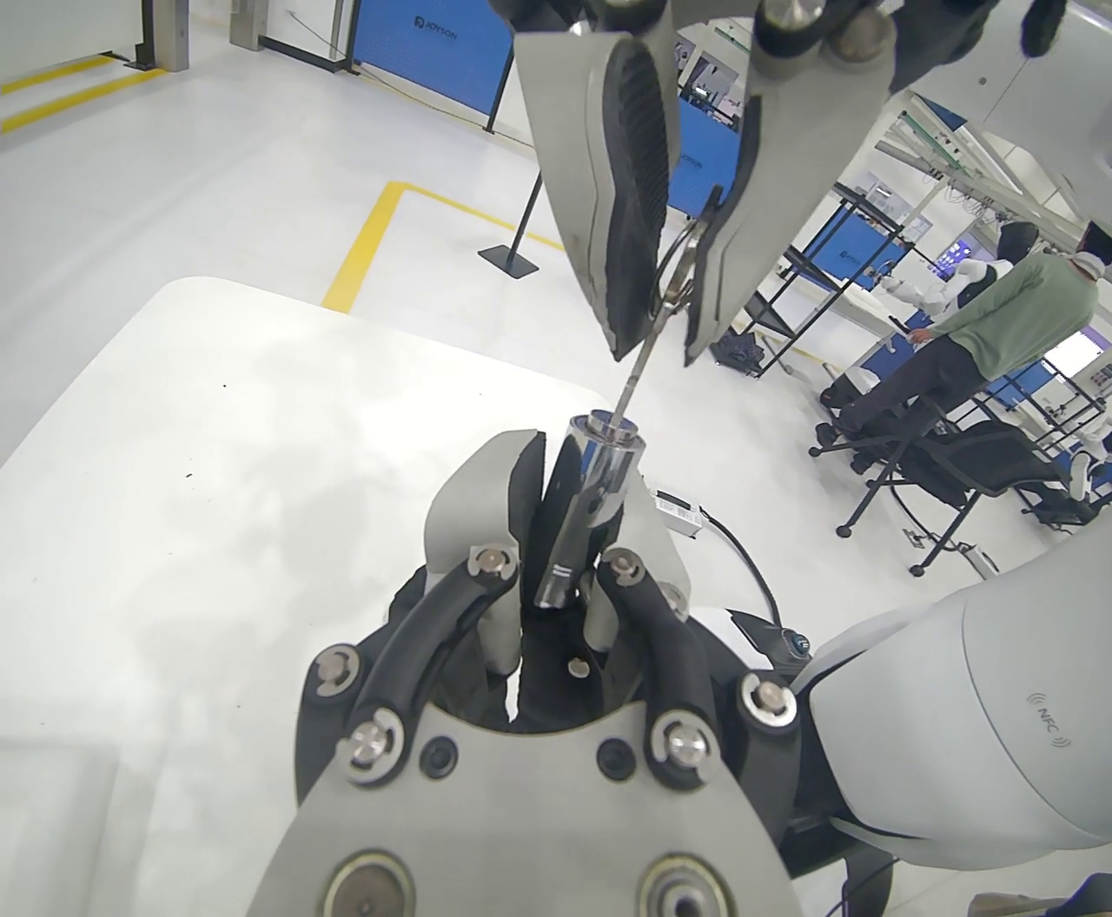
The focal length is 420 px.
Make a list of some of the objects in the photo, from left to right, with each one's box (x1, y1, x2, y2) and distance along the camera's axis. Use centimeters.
blue partition panel: [354, 0, 511, 113]; 371.9 cm
black metal stand: [478, 174, 542, 280]; 241.9 cm
blue partition panel: [669, 99, 740, 216]; 456.1 cm
black bag: [709, 327, 765, 374]; 277.9 cm
black office chair: [809, 419, 1063, 577]; 145.8 cm

